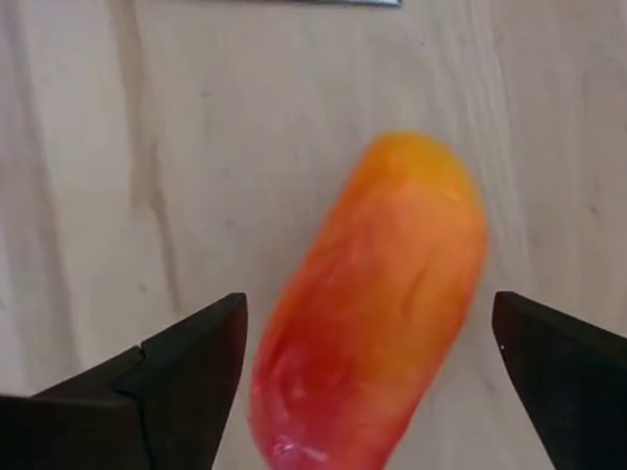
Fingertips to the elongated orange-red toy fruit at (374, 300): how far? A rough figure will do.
7 mm.

